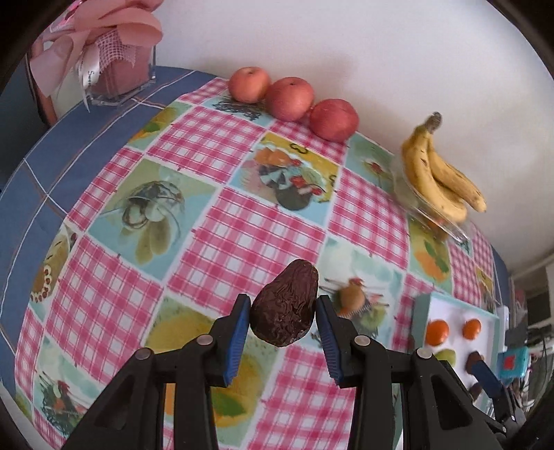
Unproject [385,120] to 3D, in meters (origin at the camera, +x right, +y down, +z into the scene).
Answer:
(0.194, -0.228, 0.310)

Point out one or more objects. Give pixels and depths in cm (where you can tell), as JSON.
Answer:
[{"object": "dark wrinkled avocado", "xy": [286, 306], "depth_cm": 10.8}, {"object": "pink gift box", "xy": [114, 62]}]

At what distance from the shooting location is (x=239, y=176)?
230 mm

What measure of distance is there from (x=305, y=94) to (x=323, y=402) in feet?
1.28

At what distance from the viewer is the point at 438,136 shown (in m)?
0.28

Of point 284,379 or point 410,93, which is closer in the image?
point 284,379

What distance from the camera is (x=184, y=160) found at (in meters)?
0.22

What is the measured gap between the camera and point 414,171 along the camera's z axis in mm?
230

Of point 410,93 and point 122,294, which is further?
point 410,93

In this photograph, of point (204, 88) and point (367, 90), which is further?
point (204, 88)

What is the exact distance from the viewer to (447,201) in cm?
23.7

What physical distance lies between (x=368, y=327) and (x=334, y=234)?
0.361 ft

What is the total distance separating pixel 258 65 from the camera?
29.6 centimetres

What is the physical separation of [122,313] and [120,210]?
108mm

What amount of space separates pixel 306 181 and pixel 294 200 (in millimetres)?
36

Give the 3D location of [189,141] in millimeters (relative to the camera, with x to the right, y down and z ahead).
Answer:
(-117, -132, 232)

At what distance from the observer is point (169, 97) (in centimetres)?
26.7

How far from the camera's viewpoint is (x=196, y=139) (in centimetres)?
23.6
